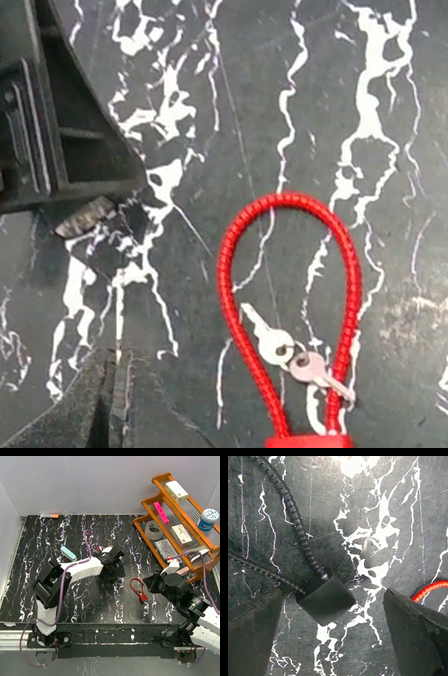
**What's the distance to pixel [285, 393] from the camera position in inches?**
Approximately 11.1 inches

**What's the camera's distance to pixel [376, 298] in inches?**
Approximately 11.1 inches

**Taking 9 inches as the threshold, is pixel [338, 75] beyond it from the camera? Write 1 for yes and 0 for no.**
1

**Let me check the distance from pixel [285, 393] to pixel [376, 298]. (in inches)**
Approximately 2.2 inches

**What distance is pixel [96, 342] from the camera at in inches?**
Approximately 12.7 inches

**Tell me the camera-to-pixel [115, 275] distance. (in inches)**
Approximately 13.0 inches

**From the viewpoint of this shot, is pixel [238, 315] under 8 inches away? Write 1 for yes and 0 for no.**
0

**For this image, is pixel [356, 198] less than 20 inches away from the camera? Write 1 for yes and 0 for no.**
1

